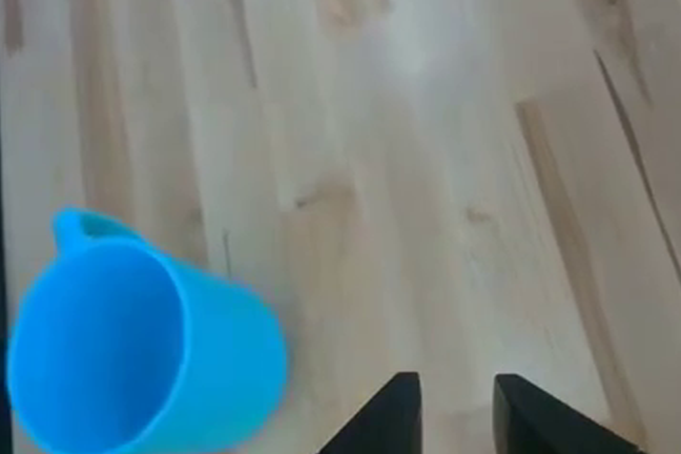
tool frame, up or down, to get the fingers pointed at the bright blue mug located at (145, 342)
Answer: Down
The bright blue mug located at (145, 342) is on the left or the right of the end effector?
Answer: Left
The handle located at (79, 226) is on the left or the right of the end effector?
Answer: Left
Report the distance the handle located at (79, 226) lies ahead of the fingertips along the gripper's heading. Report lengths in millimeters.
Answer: Roughly 163 millimeters
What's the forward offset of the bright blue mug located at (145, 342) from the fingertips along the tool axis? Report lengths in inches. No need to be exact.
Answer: Roughly 7 inches
